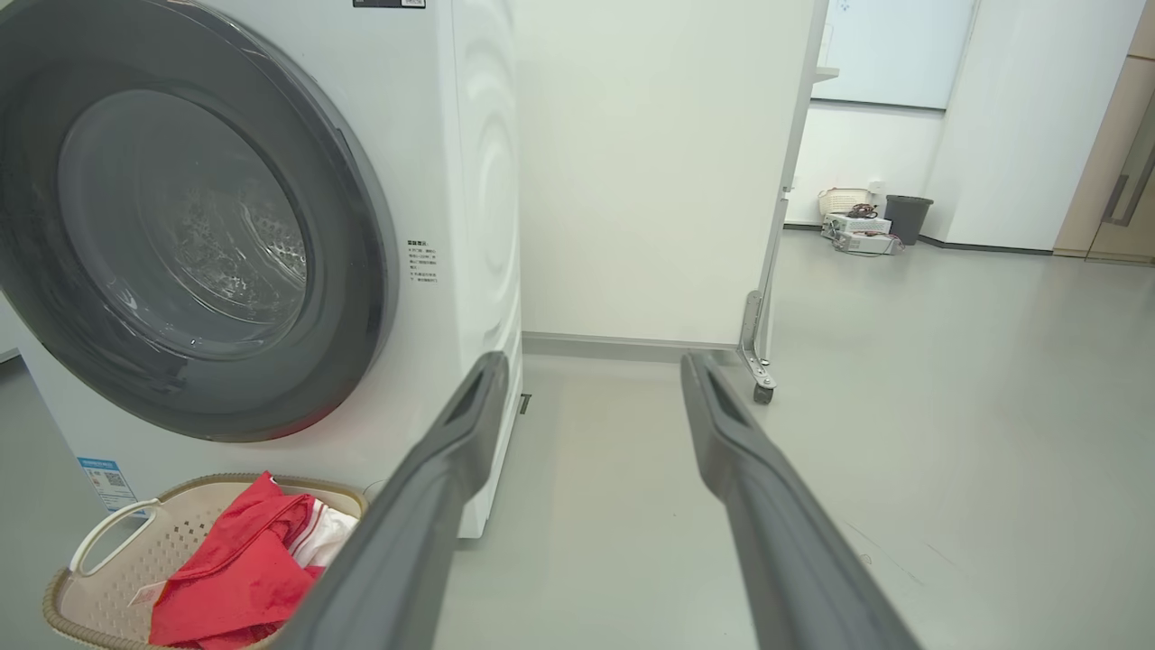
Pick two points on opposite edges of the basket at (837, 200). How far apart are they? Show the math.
Actual size ≈ 34.6 cm
Endpoints: (819, 203), (870, 197)
Size in the image = sqrt((870 - 819)^2 + (203 - 197)^2) = 51 px
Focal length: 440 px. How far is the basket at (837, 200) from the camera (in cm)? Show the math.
Distance from the camera = focal length * actual size / size in the image = 440 * 34.6 / 51 = 298.5 cm
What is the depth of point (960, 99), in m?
2.907
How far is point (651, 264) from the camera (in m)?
1.120
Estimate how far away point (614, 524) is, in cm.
70.9
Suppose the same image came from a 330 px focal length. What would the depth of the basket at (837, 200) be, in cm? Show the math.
Distance from the camera = focal length * actual size / size in the image = 330 * 34.6 / 51 = 223.9 cm
